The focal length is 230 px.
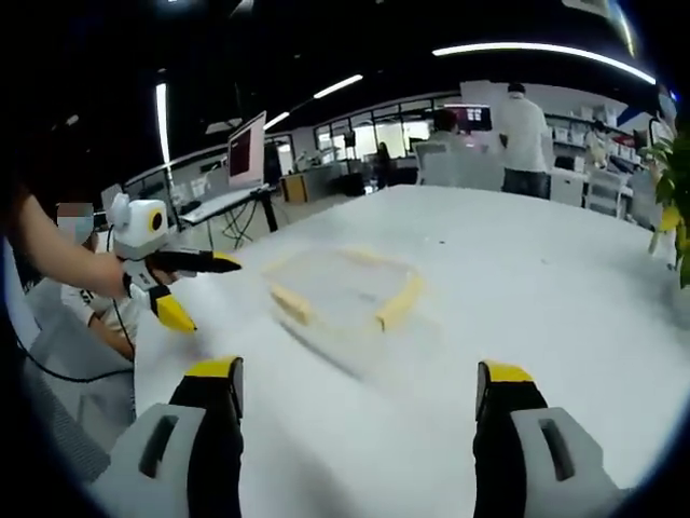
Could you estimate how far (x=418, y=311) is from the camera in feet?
0.888

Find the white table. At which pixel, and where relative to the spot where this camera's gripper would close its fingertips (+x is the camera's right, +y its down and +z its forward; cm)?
(539, 282), offset (27.2, -2.6, 13.3)

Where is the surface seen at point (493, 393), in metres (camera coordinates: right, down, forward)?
(0.055, 0.051, 0.067)

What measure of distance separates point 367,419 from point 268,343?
15.5 cm

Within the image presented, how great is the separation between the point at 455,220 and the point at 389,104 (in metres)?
5.180

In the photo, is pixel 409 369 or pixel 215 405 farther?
pixel 409 369

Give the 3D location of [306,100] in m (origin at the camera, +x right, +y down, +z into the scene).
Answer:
(-1.039, -3.658, 4.149)

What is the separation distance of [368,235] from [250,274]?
275 millimetres

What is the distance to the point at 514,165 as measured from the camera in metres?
1.587

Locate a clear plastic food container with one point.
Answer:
(345, 285)

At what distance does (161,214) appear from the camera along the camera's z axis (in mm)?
209

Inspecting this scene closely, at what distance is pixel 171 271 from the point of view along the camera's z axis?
0.256 meters

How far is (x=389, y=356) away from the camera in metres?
0.217

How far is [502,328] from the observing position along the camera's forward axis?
0.212m

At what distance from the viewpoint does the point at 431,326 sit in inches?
9.57

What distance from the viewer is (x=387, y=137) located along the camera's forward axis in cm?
465.3

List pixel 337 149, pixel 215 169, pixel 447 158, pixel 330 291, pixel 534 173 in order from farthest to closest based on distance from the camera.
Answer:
1. pixel 337 149
2. pixel 215 169
3. pixel 534 173
4. pixel 447 158
5. pixel 330 291

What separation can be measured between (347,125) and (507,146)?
4.310m

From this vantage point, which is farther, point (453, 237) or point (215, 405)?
point (453, 237)
